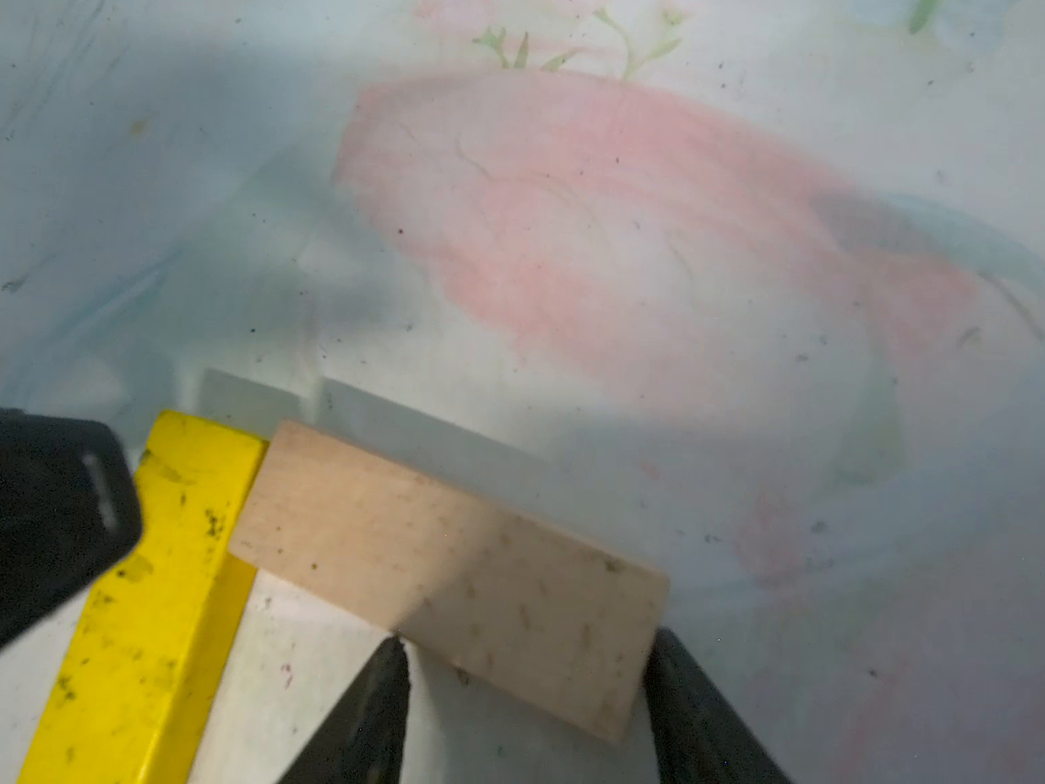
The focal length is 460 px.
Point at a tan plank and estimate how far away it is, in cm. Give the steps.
Location: (524, 604)
Edges: (249, 493), (645, 661)
Span in pixels = √((645 − 249)² + (661 − 493)²) = 430 px
Real span ≈ 8.8 cm
Distance from the camera = focal length × real span / span in pixels = 460 × 8.8 / 430 = 9.4 cm
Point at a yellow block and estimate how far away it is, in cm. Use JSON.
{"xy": [121, 725], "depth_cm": 9.6}
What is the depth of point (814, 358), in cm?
10.6
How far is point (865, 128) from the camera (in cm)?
11.6
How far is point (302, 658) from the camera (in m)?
0.11
